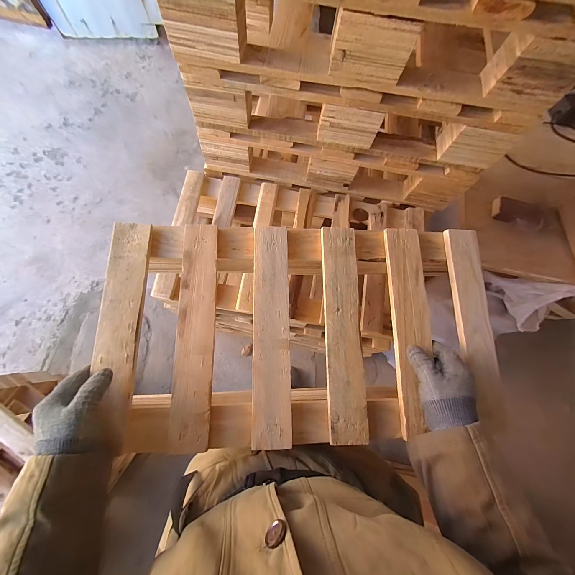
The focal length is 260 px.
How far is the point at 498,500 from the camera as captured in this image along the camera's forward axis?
307 millimetres

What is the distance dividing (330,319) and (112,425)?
34.8cm

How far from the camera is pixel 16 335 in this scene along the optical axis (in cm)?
129.5

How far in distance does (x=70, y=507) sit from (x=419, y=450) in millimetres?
434

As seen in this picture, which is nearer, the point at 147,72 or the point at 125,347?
the point at 125,347

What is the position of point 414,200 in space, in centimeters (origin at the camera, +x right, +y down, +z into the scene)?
(33.5, -23.2, 69.0)

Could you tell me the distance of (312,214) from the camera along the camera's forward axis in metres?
0.68

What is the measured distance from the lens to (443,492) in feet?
1.13

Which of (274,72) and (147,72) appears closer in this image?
(274,72)

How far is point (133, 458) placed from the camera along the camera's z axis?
1139 millimetres

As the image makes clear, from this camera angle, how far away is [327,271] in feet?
1.47

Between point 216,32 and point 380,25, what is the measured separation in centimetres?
24.4

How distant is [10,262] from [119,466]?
126.0cm

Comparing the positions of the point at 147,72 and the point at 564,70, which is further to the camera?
the point at 147,72

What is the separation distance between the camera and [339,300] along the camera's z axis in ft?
1.45

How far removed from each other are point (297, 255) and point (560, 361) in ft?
5.13

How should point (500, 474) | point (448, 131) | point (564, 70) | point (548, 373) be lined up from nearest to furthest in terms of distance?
point (500, 474), point (564, 70), point (448, 131), point (548, 373)

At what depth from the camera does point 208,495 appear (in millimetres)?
399

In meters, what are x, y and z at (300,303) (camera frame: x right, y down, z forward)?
(0.029, 0.037, 0.623)

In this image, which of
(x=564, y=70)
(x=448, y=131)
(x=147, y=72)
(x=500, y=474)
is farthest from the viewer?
(x=147, y=72)

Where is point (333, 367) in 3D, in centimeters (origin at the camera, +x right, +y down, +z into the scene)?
(7.2, 12.7, 42.1)

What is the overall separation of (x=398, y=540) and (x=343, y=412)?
182mm

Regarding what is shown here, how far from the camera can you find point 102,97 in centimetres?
171.0
